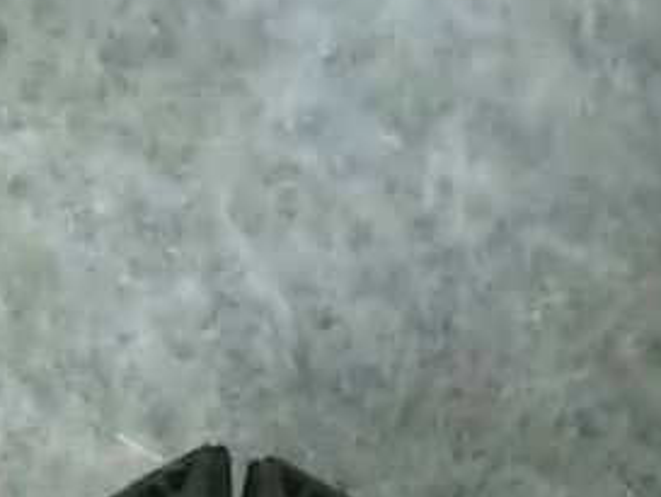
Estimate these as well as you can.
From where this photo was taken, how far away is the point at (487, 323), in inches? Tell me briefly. Its depth is about 6.2 in.
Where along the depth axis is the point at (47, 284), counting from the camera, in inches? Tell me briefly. The camera is 5.8 in from the point at (47, 284).
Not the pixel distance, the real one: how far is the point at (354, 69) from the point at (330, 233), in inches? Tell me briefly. 0.9 in
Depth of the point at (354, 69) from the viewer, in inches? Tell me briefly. It's about 6.1 in away.
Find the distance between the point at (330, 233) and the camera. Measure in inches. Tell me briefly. It's roughly 6.0 in from the lens.
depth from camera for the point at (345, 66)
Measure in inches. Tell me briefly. The depth is 6.1 in.
